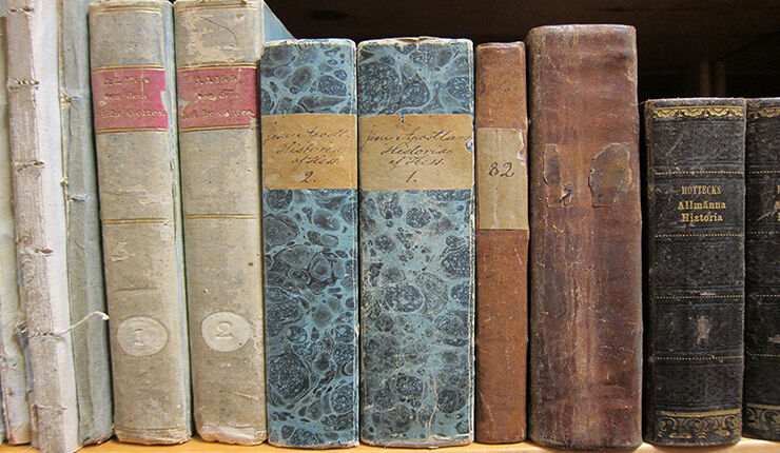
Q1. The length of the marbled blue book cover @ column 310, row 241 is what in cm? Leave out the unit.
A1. 20.0

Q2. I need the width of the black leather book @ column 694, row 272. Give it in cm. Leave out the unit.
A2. 4.9

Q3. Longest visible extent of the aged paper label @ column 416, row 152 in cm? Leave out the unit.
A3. 5.5

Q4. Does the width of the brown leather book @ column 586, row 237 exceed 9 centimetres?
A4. no

